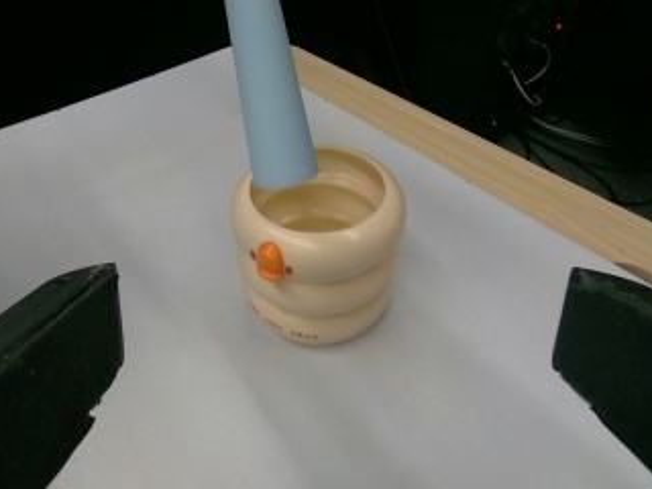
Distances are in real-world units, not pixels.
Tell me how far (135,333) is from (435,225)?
247 mm

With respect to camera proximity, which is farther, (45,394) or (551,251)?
(551,251)

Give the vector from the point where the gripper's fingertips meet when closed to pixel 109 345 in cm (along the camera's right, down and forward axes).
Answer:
(-4.1, 1.2, -3.3)

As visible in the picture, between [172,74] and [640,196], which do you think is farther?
[640,196]

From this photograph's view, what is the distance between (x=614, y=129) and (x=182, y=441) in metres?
1.54

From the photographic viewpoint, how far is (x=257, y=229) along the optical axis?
234 millimetres

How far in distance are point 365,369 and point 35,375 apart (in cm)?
24.1

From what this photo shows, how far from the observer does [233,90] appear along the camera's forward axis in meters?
0.54

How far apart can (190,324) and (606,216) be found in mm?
369

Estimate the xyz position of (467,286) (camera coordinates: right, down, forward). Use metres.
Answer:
(0.102, 0.030, 0.331)

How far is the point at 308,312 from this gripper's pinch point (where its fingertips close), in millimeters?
154

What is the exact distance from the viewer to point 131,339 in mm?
298

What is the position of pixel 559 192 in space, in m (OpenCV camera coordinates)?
(0.220, -0.049, 0.435)

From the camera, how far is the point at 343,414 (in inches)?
10.38

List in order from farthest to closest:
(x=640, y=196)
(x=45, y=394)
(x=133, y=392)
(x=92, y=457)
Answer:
(x=640, y=196) > (x=133, y=392) > (x=92, y=457) > (x=45, y=394)

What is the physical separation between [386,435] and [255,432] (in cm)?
7.5

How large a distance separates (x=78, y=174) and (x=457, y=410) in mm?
399

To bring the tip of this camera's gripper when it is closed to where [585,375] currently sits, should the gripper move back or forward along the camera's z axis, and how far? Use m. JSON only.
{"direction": "back", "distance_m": 0.031}

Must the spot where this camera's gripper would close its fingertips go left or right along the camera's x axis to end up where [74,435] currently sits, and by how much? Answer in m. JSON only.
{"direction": "left", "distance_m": 0.042}

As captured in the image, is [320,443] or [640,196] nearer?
[320,443]

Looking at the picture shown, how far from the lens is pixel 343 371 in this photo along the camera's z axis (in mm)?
283

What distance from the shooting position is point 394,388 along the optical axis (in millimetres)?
276

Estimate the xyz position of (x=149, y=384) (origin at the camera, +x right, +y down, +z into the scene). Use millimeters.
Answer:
(-113, 90, 276)

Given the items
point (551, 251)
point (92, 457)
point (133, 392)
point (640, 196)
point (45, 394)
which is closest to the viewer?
point (45, 394)

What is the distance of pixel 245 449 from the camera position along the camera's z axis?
0.819 ft

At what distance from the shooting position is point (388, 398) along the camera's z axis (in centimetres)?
27.1

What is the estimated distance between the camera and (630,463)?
250mm
